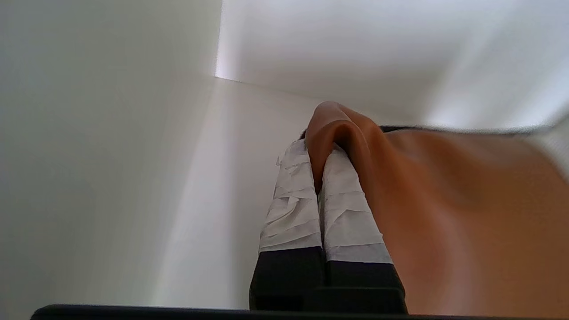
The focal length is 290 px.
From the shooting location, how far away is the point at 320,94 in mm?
604
